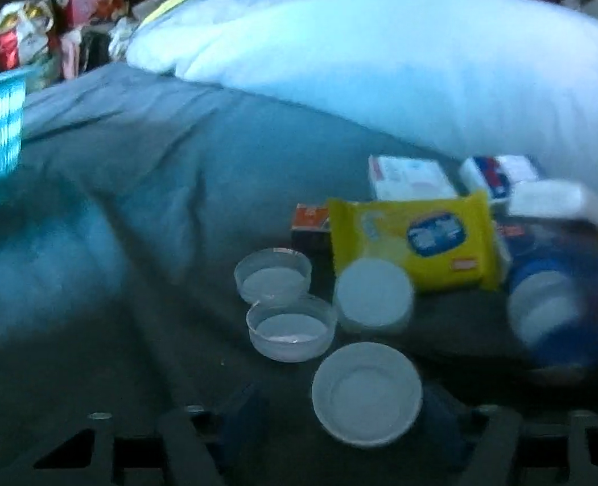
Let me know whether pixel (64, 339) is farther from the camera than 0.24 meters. No.
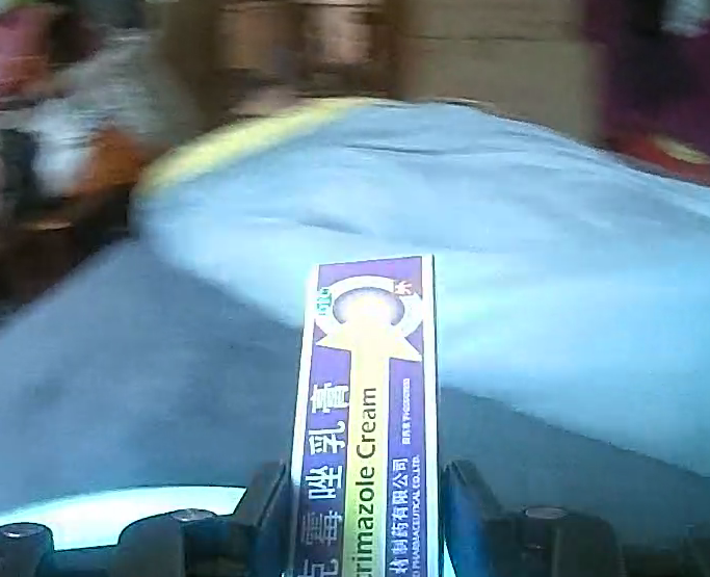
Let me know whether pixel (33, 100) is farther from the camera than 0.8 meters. Yes.
